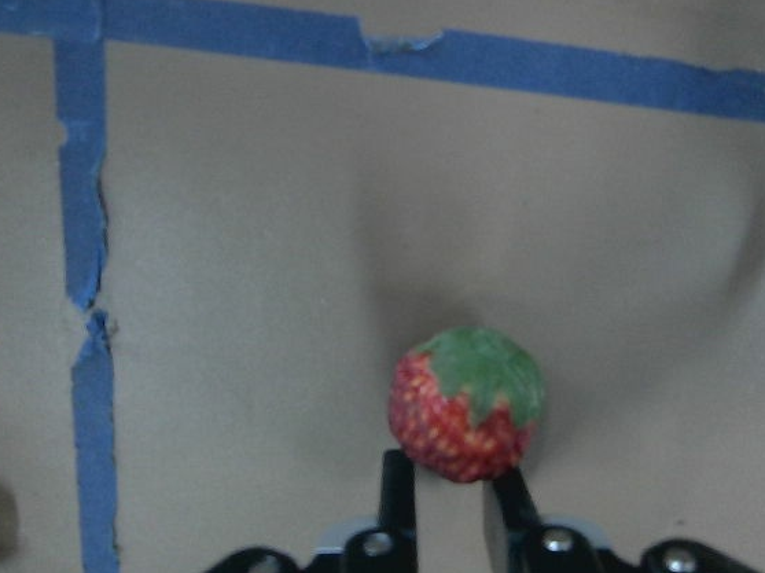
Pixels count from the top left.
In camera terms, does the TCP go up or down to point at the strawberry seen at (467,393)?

Up.

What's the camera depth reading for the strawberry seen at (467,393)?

Approx. 5.1 in.

